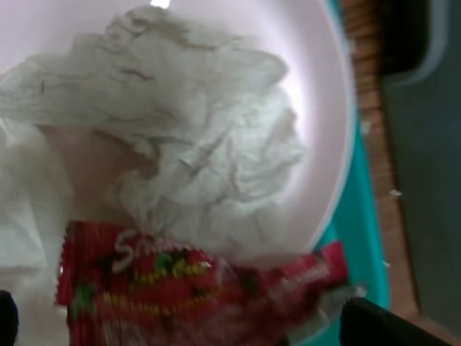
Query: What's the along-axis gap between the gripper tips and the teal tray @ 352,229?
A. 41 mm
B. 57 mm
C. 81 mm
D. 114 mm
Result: C
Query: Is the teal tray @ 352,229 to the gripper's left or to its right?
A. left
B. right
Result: B
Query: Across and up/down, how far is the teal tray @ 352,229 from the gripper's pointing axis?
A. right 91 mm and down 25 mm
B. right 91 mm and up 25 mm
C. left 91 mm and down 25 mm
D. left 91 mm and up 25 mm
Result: A
